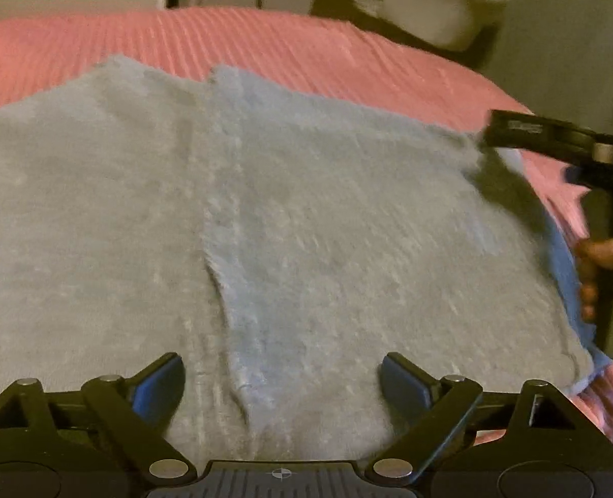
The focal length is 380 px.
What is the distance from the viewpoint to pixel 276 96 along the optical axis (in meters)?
0.249

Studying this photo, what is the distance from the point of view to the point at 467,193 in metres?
0.264

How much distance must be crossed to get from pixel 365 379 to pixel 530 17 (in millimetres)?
1585

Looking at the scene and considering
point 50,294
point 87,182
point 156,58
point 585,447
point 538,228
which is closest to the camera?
point 585,447

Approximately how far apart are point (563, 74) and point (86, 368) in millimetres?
1500

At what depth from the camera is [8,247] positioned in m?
0.157

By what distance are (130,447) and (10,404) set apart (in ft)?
0.125

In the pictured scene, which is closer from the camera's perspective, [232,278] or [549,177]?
[232,278]

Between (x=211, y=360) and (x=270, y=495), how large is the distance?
106 mm

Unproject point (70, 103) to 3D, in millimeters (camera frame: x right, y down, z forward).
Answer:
(-157, -101, 208)

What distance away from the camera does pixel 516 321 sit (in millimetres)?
209

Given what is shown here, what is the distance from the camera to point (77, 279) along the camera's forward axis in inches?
6.37

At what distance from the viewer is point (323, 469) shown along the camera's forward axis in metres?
0.060

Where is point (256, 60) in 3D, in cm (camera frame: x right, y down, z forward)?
(-4.9, -19.4, 35.6)

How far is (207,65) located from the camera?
324 mm

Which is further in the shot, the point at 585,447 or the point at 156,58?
the point at 156,58

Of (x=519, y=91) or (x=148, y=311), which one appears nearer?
(x=148, y=311)

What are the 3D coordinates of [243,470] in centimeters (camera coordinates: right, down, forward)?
(-1.1, 3.9, 5.9)

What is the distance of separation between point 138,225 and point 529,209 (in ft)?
0.946

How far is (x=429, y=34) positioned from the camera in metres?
1.173

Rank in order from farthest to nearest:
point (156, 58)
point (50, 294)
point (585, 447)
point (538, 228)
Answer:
point (156, 58) > point (538, 228) > point (50, 294) > point (585, 447)

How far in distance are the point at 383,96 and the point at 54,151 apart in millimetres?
319

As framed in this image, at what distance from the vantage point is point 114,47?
1.032 feet
